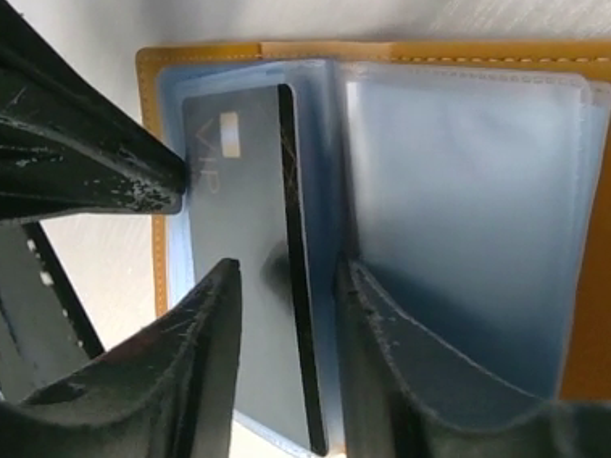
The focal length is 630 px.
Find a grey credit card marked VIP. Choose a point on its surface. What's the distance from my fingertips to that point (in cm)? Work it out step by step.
Where the fingertips would meet: pixel (288, 272), depth ~ 14.9 cm
Grey credit card marked VIP: pixel (237, 133), depth ~ 15.3 cm
Ahead = object depth - fingertip depth = 15.3 - 14.9 = 0.4 cm
Right of the fingertips ~ -1.2 cm
Down from the fingertips ~ -3.3 cm
Straight-line distance = sqrt(ahead**2 + right**2 + down**2) = sqrt(0.4**2 + (-1.2)**2 + (-3.3)**2) = 3.5 cm
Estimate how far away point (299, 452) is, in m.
0.150
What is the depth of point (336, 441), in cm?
14.6
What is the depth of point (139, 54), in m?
0.200
